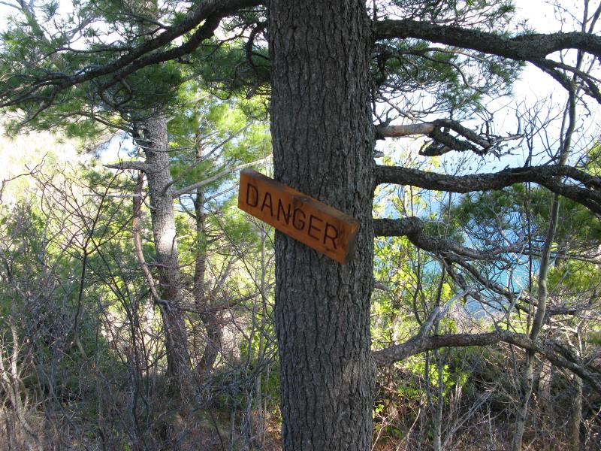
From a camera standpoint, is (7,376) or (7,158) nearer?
(7,376)

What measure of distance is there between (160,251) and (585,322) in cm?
557

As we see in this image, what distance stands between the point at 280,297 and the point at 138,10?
9.82 feet

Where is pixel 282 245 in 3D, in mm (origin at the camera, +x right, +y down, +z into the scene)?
(-66, 71, 1643)

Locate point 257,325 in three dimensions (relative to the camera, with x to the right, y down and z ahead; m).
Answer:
(-0.37, 0.85, 3.94)

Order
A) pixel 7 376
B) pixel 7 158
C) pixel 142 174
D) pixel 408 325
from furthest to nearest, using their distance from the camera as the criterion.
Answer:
pixel 7 158, pixel 408 325, pixel 7 376, pixel 142 174

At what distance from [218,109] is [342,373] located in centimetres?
726

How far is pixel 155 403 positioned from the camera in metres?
2.99

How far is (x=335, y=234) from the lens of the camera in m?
1.43

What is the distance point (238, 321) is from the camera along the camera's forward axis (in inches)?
219

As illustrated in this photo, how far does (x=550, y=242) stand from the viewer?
2553 millimetres

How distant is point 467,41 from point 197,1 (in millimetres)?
1917

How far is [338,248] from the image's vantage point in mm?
1425

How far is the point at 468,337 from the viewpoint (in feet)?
7.36

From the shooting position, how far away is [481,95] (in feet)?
11.3

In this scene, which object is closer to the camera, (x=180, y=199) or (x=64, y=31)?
(x=64, y=31)

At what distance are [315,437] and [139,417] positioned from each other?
1.91m

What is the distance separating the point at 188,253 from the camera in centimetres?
877

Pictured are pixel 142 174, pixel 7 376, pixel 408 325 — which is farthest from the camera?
pixel 408 325

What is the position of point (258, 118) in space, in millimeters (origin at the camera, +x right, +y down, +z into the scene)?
(-473, -1216, 5219)

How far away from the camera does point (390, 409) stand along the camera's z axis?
6.00 m

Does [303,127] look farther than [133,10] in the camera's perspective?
No

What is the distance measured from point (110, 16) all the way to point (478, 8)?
7.96 feet
